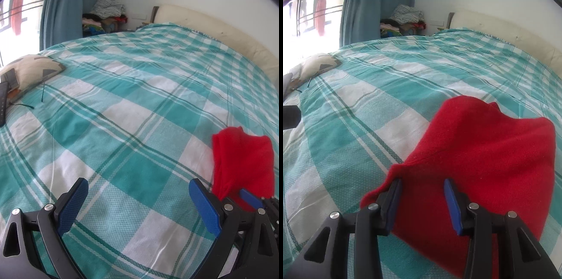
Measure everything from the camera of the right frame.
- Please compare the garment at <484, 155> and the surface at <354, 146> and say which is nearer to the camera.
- The garment at <484, 155> is in front.
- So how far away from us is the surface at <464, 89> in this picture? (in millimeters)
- It's roughly 253 millimeters from the lens.
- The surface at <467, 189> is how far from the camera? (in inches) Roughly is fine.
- Roughly 4 inches from the viewpoint.
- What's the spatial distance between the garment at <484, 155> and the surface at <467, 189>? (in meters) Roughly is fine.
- roughly 0.04 meters
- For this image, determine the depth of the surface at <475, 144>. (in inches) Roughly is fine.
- Maybe 5 inches.
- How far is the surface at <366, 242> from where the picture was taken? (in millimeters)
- 43 millimeters, roughly.
